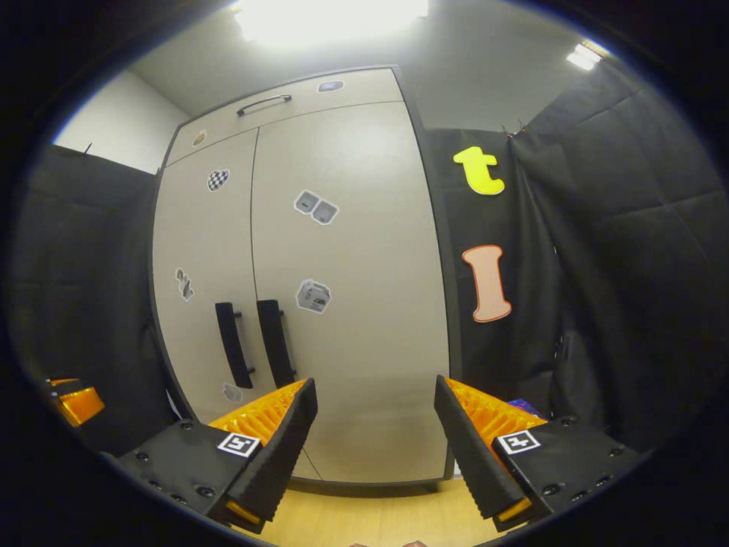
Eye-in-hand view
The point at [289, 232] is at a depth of 12.4 inches.
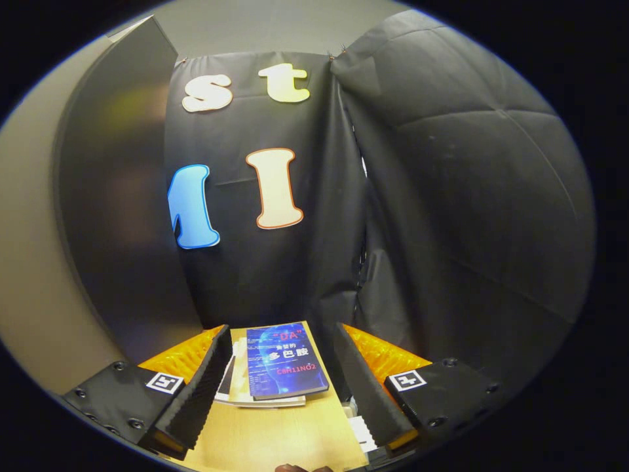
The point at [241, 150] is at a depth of 25.3 inches.
